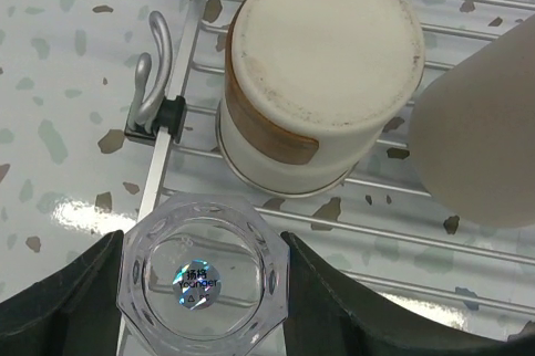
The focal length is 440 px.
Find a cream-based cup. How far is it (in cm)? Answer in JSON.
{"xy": [323, 60], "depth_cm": 14.2}
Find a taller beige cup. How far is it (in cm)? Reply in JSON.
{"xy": [481, 121], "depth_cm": 16.9}
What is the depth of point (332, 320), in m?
0.079
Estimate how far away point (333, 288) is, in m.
0.094
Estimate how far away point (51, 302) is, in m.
0.087
